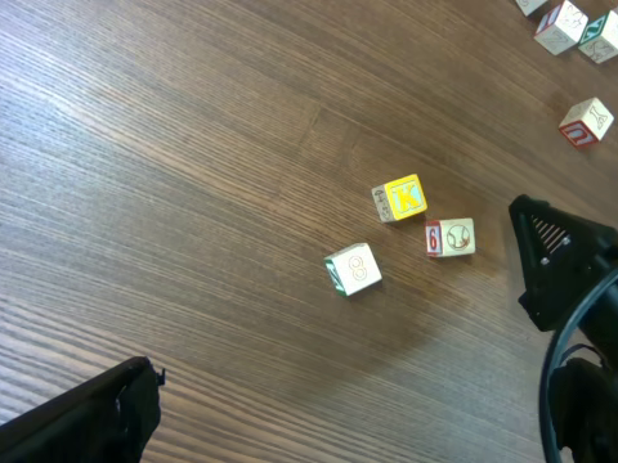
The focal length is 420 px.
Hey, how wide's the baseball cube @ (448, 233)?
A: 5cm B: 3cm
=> B
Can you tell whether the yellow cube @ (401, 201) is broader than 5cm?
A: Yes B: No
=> B
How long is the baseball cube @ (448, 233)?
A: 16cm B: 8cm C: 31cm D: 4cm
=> D
